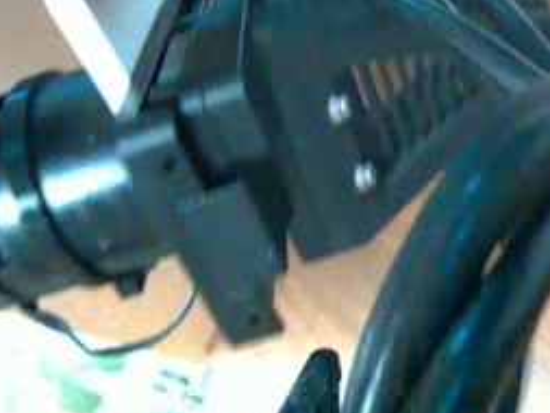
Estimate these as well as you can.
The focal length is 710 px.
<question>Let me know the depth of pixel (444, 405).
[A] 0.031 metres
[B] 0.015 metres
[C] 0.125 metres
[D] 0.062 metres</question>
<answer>D</answer>
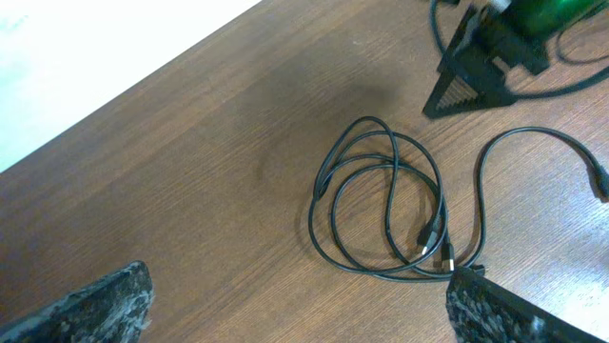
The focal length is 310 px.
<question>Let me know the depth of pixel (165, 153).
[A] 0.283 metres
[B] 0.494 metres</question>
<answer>B</answer>
